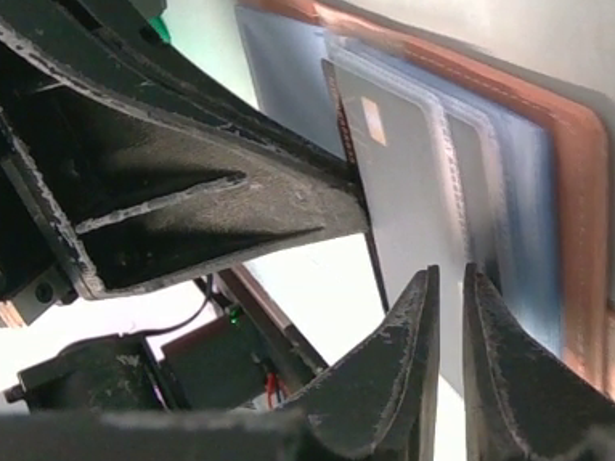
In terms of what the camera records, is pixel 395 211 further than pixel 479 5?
Yes

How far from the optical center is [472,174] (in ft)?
0.440

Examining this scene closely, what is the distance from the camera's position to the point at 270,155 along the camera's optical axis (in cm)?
19.1

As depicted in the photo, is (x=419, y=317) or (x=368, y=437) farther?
(x=419, y=317)

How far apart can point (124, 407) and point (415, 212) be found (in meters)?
0.333

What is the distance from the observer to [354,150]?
0.187 meters

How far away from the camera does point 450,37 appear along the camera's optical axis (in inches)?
5.25

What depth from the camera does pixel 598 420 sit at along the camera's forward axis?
0.070 metres

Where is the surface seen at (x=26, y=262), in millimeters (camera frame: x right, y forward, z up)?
(-77, 215, -9)

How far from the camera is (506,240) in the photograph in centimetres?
13.3

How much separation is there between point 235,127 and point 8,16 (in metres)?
0.058

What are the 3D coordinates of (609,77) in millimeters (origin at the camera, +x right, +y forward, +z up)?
(45, 97, 23)

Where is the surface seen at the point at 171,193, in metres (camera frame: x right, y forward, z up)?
(-0.036, 0.203, 0.010)

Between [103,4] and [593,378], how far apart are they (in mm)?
165

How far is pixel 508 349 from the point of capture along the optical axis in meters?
0.095

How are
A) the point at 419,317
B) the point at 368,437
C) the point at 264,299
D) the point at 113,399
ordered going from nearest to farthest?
the point at 368,437
the point at 419,317
the point at 113,399
the point at 264,299

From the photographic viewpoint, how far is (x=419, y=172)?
154 millimetres

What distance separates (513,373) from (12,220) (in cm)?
17.0

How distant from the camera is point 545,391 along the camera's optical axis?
0.263ft

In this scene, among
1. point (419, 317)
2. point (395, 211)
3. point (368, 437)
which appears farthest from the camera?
point (395, 211)

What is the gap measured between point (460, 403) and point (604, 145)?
137 mm

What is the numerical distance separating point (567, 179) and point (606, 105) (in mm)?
17

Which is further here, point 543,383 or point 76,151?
point 76,151
